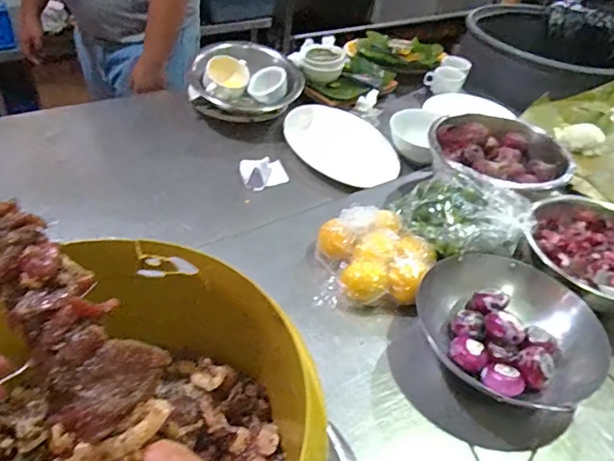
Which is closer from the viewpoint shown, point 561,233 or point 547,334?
point 547,334

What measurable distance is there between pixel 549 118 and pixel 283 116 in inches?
27.44

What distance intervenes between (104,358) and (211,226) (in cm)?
77.3

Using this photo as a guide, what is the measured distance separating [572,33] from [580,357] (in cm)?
159.6

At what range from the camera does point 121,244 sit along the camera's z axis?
37.8 cm

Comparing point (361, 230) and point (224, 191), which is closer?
point (361, 230)

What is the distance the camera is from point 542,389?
0.685 metres

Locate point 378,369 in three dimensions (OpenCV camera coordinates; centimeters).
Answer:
(9.9, 19.6, 70.1)

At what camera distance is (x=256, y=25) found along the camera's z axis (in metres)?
2.688

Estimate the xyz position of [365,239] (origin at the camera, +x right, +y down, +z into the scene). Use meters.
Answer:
(0.093, 0.014, 0.801)

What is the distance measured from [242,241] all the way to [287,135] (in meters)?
0.438

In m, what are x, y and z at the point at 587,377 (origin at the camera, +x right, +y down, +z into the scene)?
(0.369, 0.193, 0.661)

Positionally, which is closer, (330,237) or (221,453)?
(221,453)

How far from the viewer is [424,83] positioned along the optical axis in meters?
1.529

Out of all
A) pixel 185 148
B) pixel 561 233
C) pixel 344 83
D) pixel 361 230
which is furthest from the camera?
pixel 344 83

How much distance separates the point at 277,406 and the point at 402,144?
90.1 cm

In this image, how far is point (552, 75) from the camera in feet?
5.785

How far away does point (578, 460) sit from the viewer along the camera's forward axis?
0.627 m

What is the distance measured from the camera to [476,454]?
2.053ft

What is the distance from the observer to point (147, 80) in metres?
1.534

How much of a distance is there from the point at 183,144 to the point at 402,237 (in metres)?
0.612

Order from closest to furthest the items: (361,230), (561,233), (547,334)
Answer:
1. (547,334)
2. (361,230)
3. (561,233)

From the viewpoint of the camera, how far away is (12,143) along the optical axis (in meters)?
1.113
